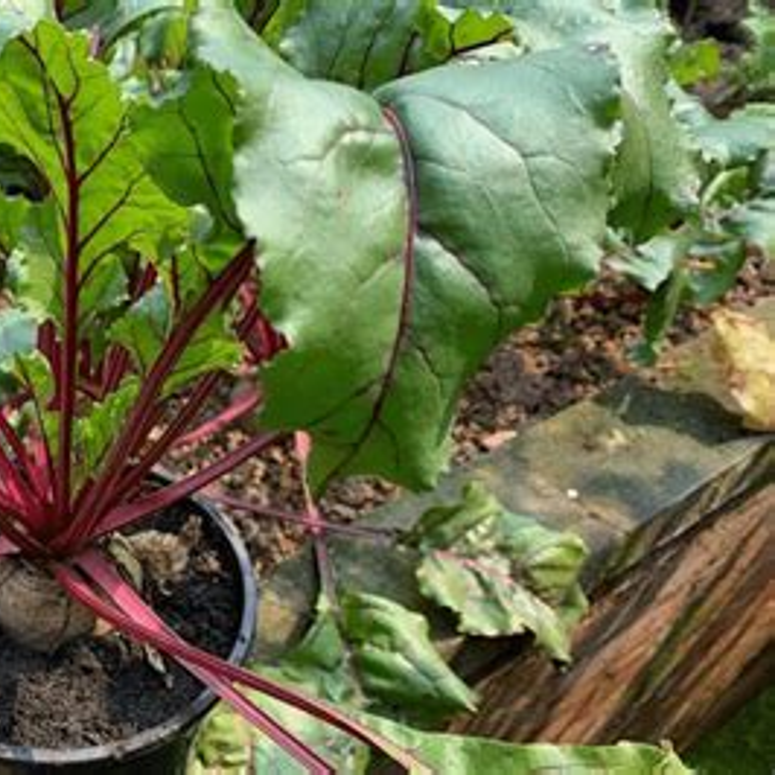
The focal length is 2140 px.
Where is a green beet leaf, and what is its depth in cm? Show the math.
Location: (77, 150)
Opposite edges: (18, 39), (144, 254)
Size in the image = √((144 - 18)² + (254 - 39)²) = 249 px
Real size ≈ 10.5 cm
Distance from the camera = focal length · real size / size in the image = 2140 · 10.5 / 249 = 90.2 cm
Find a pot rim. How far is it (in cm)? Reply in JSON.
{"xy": [62, 753], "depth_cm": 99.1}
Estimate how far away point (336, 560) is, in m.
1.168
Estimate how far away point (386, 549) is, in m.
1.180
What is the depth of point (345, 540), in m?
1.184
